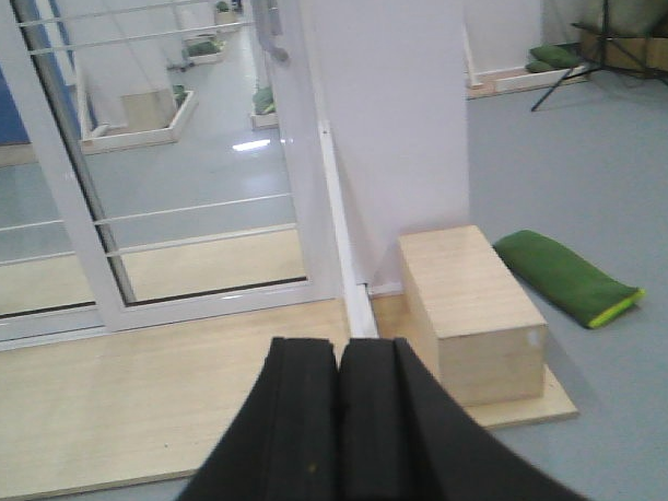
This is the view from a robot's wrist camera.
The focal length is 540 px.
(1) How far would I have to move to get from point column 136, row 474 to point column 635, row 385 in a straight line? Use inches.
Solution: ~45.5 inches.
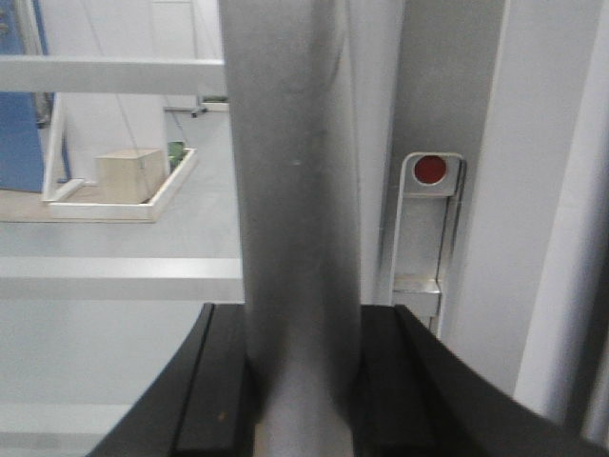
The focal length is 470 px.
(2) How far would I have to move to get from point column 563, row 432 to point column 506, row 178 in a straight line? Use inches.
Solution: ~6.1 inches.
